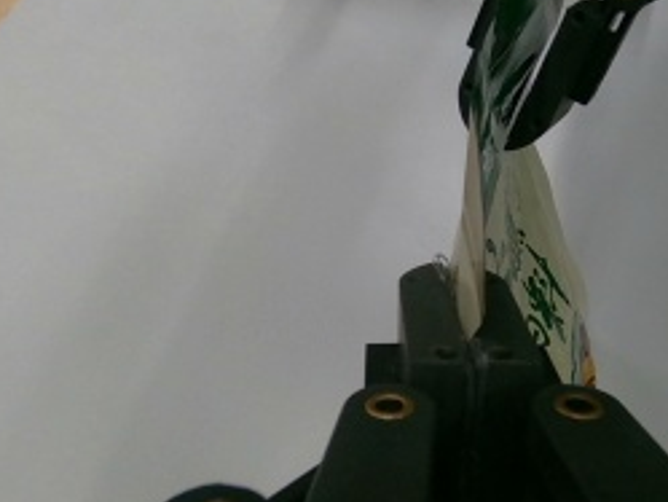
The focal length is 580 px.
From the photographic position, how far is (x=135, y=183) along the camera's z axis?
329mm

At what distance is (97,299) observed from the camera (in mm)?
299

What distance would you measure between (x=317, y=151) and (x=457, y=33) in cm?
11.4

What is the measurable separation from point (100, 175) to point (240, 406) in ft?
0.521

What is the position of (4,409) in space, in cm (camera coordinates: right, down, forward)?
(-15.1, 7.3, 27.9)

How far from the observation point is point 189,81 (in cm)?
35.9

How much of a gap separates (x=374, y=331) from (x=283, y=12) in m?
0.221

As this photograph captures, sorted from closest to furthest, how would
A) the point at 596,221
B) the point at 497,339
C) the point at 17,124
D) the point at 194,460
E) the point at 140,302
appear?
the point at 497,339, the point at 194,460, the point at 596,221, the point at 140,302, the point at 17,124

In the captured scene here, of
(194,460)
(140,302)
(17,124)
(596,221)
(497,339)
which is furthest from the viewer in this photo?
(17,124)

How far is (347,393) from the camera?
10.00 inches

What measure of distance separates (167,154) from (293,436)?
0.174m

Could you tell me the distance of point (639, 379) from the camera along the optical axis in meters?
0.235

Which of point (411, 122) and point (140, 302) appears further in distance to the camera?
point (411, 122)

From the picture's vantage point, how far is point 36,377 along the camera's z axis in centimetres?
28.4

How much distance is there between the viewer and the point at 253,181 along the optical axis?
317 mm

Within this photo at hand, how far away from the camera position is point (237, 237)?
30.2 centimetres

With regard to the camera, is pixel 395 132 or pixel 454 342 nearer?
pixel 454 342

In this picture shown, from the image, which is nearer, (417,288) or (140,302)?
(417,288)

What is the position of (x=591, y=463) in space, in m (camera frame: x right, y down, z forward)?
(0.028, 0.023, 0.061)

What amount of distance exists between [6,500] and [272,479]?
0.116 m

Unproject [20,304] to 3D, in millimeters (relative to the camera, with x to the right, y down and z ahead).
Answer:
(-156, 27, 304)

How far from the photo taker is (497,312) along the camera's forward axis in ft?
0.326

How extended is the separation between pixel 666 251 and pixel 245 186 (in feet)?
0.697
